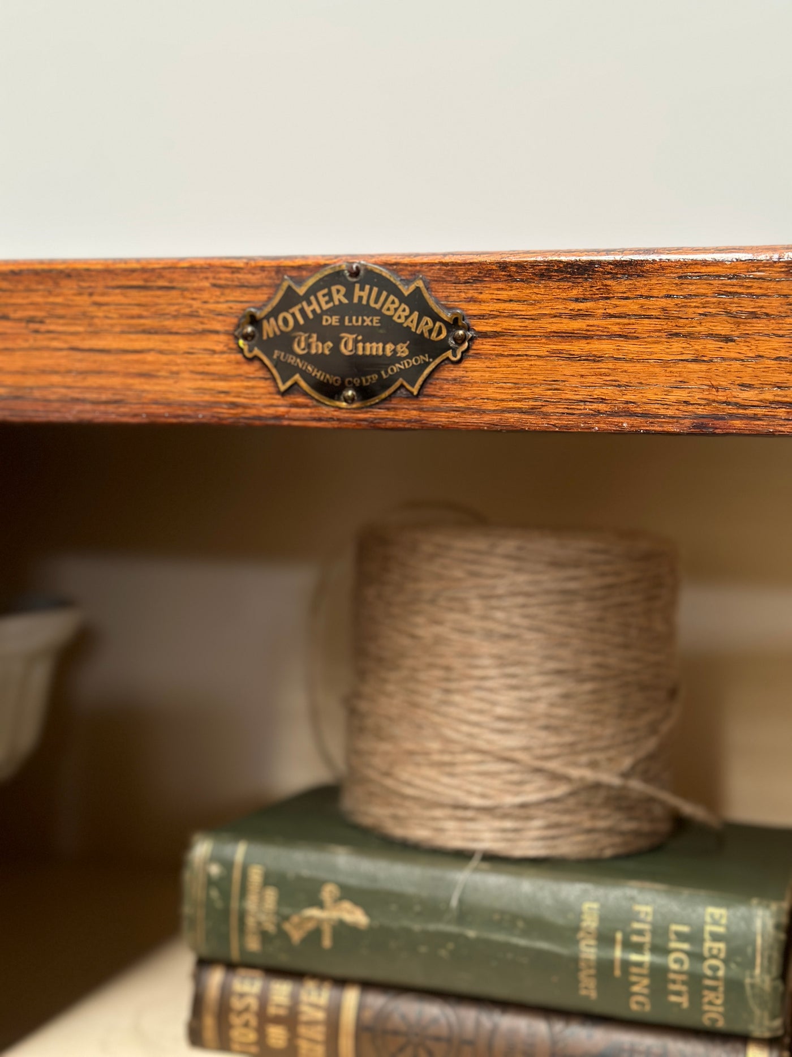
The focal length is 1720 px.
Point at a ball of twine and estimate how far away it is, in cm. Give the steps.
Location: (513, 690)
Edges: (358, 548), (665, 833)
Size in pixels = √((665 − 358)² + (833 − 548)²) = 419 px
Physical size ≈ 11.0 cm
Depth = focal length × physical size / size in pixels = 1720 × 11.0 / 419 = 45.2 cm
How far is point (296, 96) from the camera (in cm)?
41.7
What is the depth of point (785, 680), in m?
0.527
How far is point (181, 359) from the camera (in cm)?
37.5
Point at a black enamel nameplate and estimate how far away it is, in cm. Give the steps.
Location: (353, 335)
Edges: (235, 335), (471, 335)
Size in pixels = 471 − 235 = 236 px
Physical size ≈ 5.0 cm
Depth = focal length × physical size / size in pixels = 1720 × 5.0 / 236 = 36.4 cm
